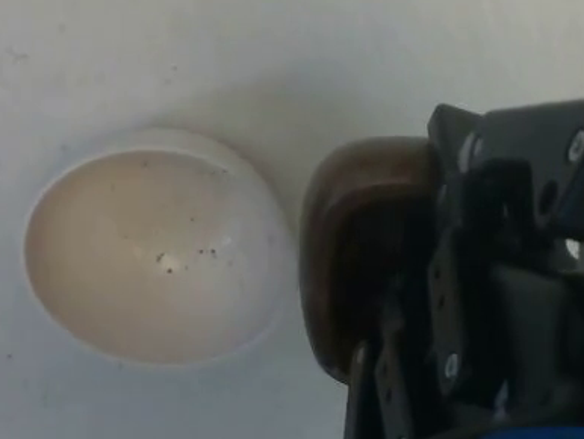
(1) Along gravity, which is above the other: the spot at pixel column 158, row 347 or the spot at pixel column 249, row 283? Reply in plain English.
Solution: Of the spot at pixel column 158, row 347 and the spot at pixel column 249, row 283, the spot at pixel column 158, row 347 is higher.
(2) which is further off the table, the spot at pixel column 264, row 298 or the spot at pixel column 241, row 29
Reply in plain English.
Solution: The one that's higher is the spot at pixel column 264, row 298.
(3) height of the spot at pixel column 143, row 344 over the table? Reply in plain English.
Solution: The spot at pixel column 143, row 344 is 4.4 centimeters above the table.
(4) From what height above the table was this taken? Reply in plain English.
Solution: The lens's height over the table is 38.6 centimeters.
